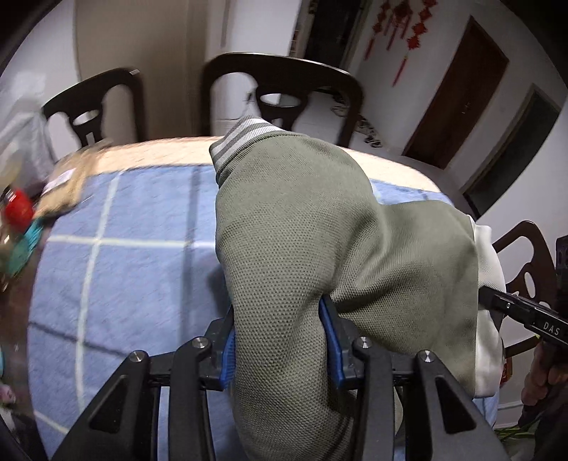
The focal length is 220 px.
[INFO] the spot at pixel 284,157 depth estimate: 124 mm
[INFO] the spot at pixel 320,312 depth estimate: 96 mm
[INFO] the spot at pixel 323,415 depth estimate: 69 mm
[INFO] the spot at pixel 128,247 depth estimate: 242 mm
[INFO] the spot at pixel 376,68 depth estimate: 1866 mm
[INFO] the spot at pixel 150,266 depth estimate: 238 mm
